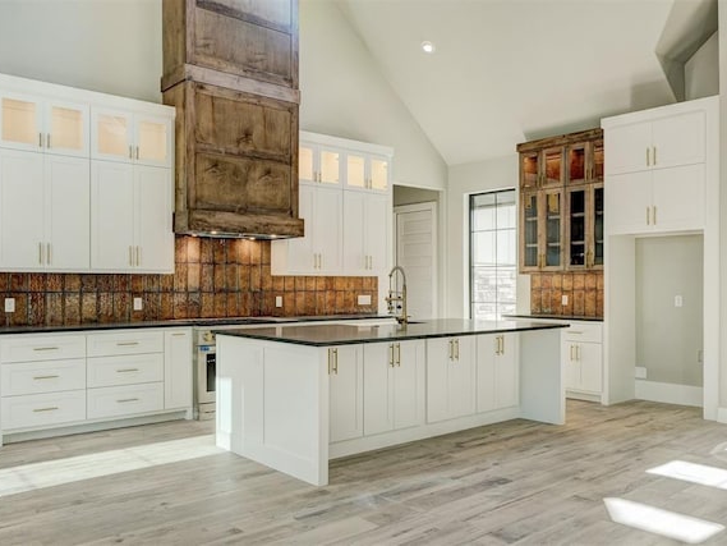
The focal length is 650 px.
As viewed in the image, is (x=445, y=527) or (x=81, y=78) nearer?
(x=445, y=527)

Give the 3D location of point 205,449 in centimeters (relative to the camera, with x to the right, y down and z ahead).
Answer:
(-116, 129, 472)

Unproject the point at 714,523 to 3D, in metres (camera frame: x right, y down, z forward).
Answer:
(1.77, 1.26, 3.27)

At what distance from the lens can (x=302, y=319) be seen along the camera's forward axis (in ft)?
22.2

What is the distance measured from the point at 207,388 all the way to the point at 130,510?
246 cm

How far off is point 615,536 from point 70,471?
328 centimetres

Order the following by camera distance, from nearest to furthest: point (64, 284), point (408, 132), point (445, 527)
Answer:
point (445, 527) → point (64, 284) → point (408, 132)

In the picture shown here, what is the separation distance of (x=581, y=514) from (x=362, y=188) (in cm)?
481

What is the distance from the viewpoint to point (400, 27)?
734cm

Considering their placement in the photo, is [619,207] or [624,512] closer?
[624,512]

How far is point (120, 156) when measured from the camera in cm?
565

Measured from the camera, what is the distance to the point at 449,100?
7961mm

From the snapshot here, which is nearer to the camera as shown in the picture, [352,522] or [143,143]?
[352,522]

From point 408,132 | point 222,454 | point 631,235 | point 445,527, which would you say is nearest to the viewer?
point 445,527

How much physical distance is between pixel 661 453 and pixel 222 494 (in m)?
3.08

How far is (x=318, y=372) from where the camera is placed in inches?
149

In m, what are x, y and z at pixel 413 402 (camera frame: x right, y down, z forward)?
(0.37, 0.96, 4.83)

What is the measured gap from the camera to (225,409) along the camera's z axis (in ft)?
15.3

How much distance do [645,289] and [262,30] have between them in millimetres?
4768

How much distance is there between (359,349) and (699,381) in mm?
3989

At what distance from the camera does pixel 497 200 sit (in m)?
8.53

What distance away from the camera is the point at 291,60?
255 inches

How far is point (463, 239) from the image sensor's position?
878 cm
